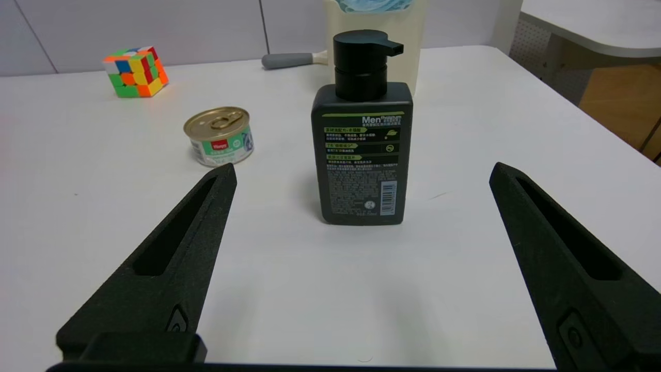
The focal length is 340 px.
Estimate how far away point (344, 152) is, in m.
0.219
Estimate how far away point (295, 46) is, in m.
0.601
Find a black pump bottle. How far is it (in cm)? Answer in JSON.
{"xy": [363, 105], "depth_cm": 19.9}
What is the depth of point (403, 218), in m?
0.265
